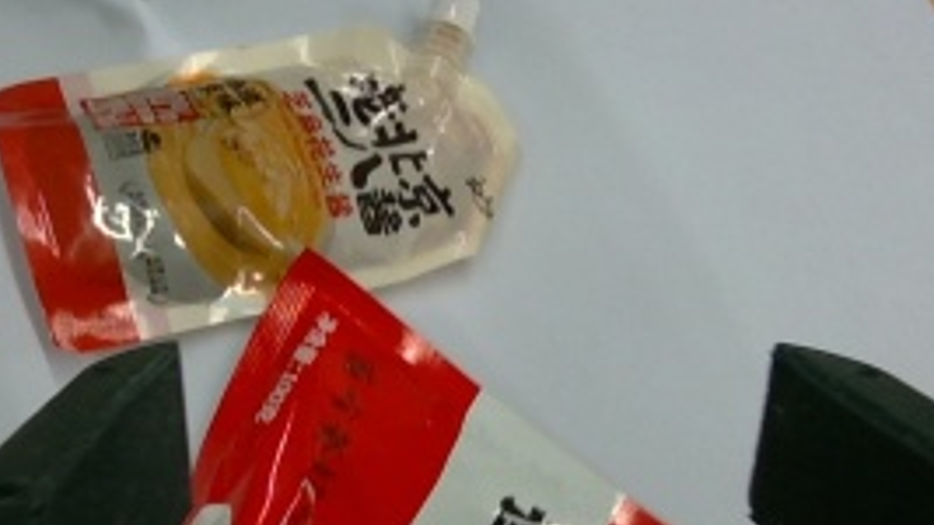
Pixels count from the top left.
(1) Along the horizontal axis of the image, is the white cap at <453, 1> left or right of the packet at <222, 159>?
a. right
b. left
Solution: a. right
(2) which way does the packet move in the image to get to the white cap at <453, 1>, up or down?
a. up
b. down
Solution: a. up
